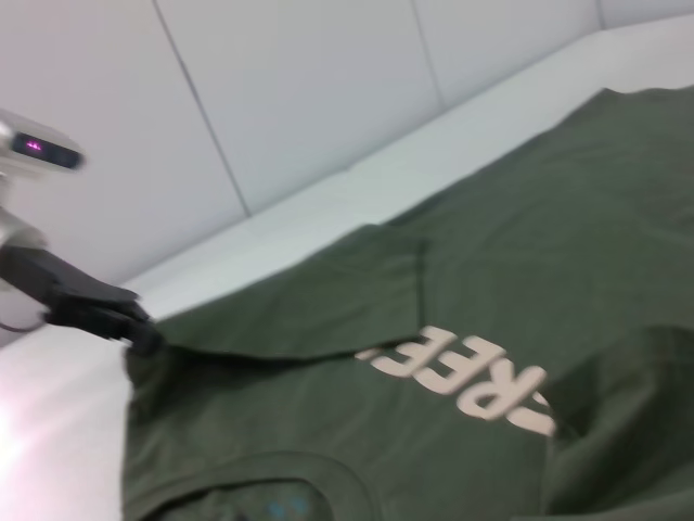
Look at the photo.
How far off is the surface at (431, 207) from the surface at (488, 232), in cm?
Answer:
About 12.4cm apart.
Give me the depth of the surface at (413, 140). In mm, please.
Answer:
Depth: 1011mm.
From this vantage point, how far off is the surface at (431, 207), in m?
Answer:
I'd say 0.697m.
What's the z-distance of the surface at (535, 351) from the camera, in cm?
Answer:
Close to 39.7cm.
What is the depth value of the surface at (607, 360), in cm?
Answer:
30.5cm, roughly.
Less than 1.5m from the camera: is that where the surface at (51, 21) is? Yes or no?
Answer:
yes
